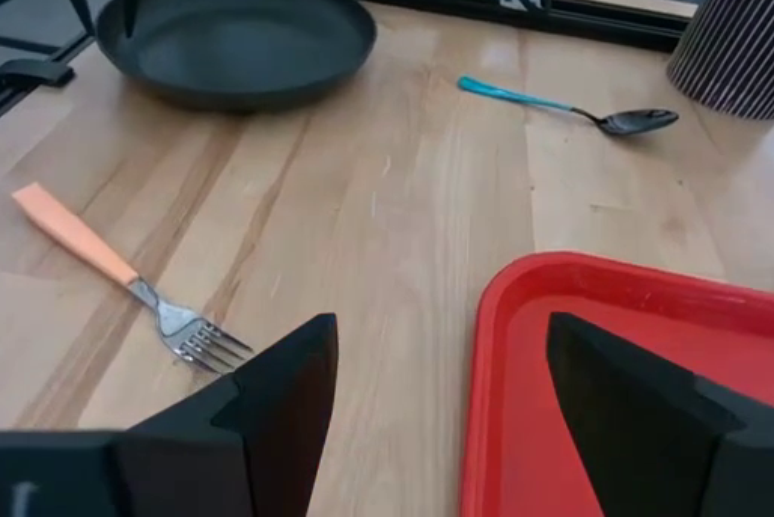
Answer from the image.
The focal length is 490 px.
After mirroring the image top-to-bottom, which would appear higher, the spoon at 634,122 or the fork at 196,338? The fork.
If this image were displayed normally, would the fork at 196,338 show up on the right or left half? Left.
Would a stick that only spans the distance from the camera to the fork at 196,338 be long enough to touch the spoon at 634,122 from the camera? No.
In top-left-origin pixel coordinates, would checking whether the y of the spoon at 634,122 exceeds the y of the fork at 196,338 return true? No.
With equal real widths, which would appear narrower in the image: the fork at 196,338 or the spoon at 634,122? The spoon.
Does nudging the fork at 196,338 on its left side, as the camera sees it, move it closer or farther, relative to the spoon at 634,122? Closer.
